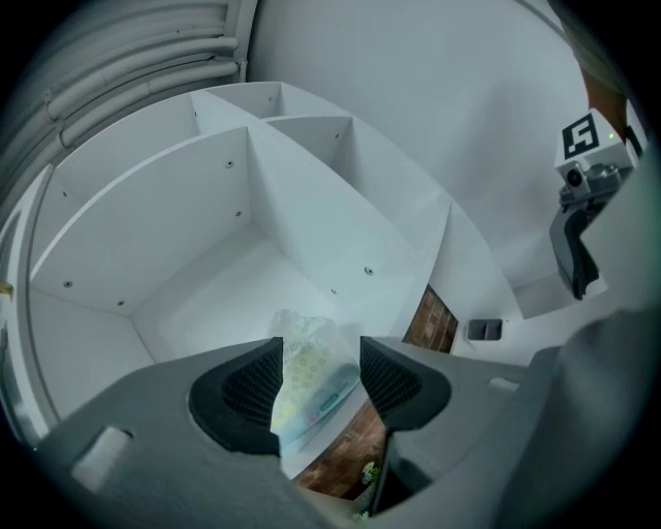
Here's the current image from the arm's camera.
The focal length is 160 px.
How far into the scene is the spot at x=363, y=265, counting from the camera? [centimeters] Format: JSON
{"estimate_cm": 21.5}
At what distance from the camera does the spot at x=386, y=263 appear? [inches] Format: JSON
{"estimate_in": 7.3}
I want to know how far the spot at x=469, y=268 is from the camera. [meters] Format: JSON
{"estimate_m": 0.370}
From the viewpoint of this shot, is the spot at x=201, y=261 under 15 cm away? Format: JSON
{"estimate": false}
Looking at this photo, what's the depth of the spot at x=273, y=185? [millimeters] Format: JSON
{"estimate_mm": 231}
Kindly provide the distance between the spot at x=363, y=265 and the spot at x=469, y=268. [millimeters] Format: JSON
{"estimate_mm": 400}
